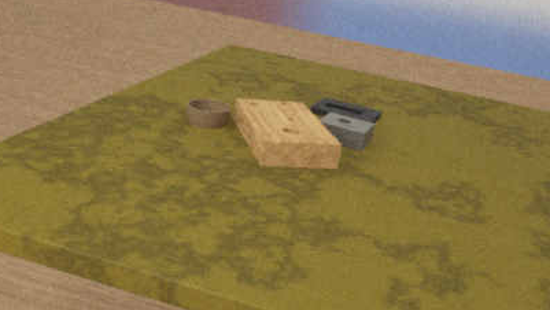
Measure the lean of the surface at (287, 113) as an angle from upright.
Around 90 degrees.

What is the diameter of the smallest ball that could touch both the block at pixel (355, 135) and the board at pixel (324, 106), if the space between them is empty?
Around 66 mm.

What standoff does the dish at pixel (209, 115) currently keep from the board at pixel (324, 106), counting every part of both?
Around 194 mm.

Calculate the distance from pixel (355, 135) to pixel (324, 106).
Around 191 mm.

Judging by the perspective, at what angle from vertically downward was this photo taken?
Around 69 degrees.

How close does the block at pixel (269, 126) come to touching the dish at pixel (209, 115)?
Around 13 mm.

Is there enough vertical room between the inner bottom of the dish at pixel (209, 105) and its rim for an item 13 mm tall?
Yes.

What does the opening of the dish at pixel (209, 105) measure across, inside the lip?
Around 66 mm.

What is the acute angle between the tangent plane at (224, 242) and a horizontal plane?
Around 0 degrees.

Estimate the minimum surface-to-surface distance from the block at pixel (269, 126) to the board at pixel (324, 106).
Around 79 mm.

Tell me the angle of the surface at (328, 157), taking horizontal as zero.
Around 90 degrees.

